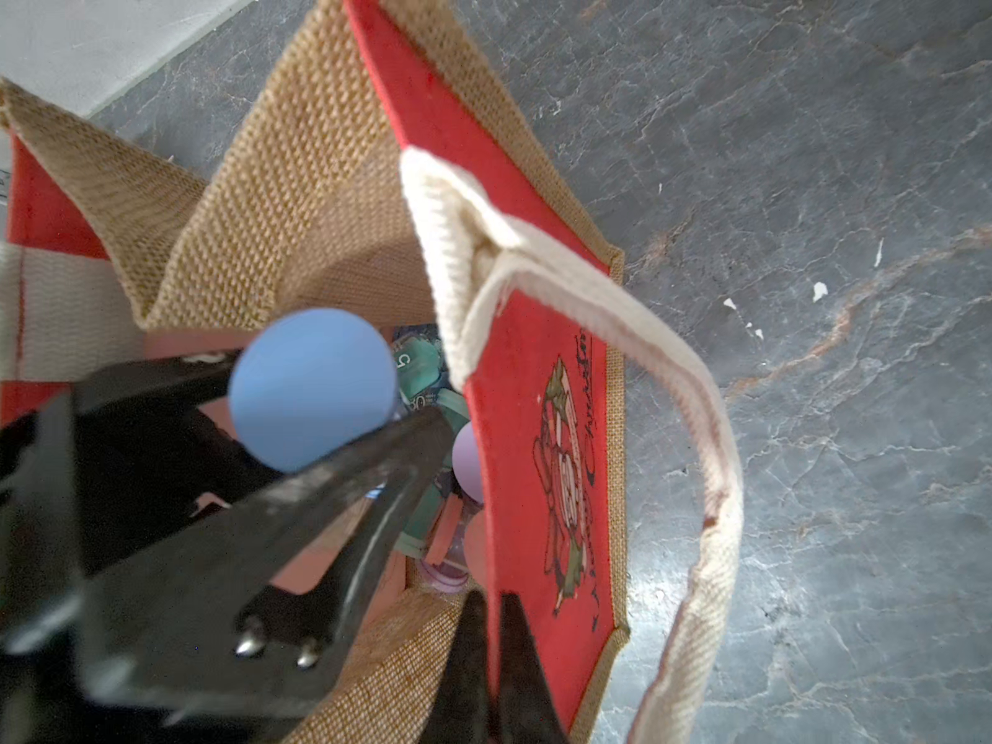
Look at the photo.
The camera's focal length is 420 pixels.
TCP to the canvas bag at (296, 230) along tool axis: 5 cm
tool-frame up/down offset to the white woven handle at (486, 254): Up by 7 cm
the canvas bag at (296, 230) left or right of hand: Left
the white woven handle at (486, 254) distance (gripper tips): 7 cm
